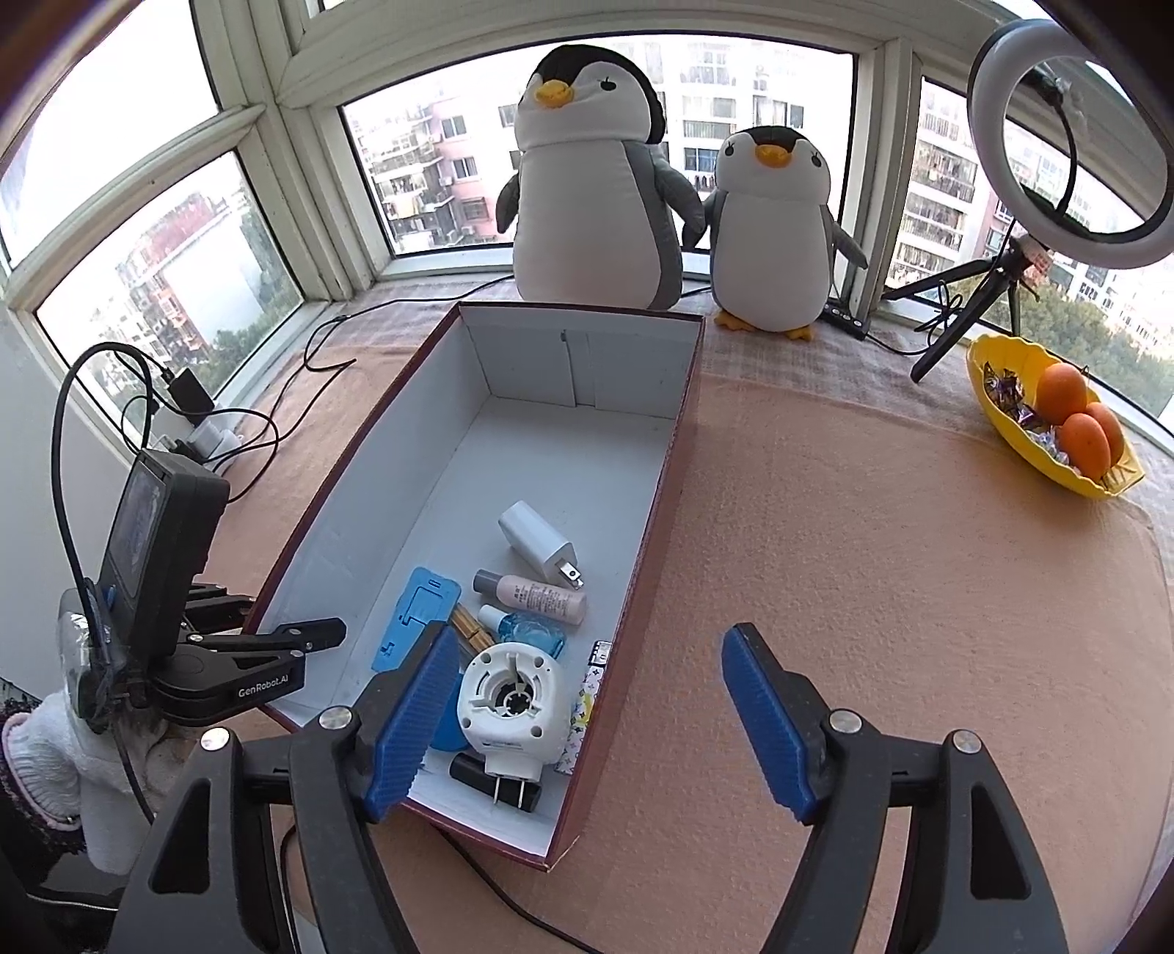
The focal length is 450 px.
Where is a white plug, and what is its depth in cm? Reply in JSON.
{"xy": [544, 548], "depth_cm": 26.7}
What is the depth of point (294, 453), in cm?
40.4
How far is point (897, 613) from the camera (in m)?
0.248
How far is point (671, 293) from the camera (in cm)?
42.0
